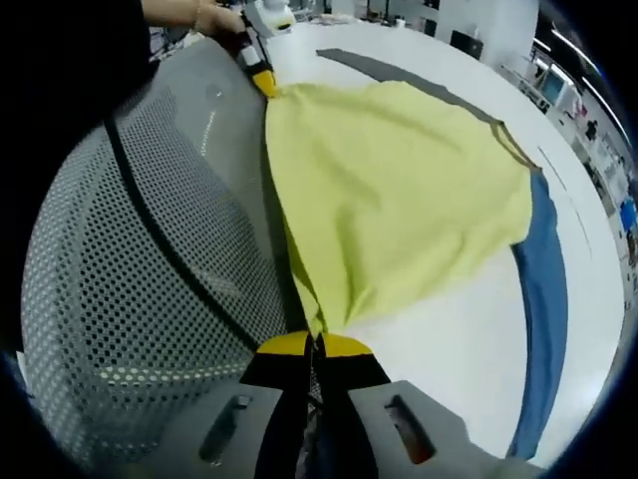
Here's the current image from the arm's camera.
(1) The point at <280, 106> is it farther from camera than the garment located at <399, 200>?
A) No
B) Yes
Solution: B)
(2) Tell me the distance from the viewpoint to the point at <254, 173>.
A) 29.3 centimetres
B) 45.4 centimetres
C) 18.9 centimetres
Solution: C)
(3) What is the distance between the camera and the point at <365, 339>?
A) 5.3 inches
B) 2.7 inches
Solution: A)
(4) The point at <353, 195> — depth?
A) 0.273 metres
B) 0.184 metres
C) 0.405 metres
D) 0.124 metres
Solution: B)
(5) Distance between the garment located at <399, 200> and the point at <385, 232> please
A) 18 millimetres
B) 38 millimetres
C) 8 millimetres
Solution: B)
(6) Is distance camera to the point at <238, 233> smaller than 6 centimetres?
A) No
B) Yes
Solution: A)
